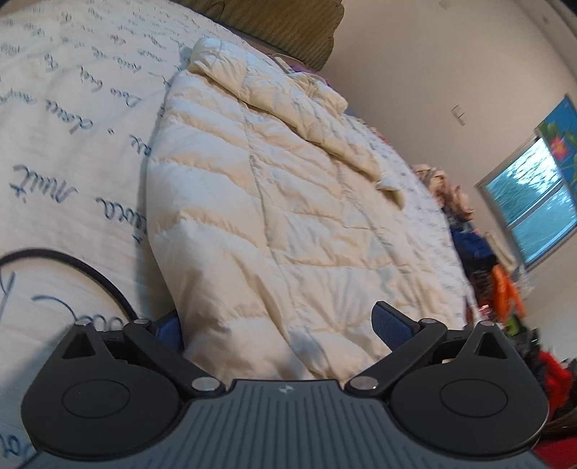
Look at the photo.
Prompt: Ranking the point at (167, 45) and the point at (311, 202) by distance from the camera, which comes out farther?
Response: The point at (167, 45)

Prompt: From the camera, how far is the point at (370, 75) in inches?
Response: Approximately 78.6 inches

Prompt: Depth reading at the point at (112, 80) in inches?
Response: Approximately 7.4 inches

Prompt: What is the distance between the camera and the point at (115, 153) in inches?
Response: Approximately 6.0 inches

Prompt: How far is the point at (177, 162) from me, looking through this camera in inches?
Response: Approximately 6.7 inches

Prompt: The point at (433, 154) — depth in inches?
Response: Approximately 80.8 inches

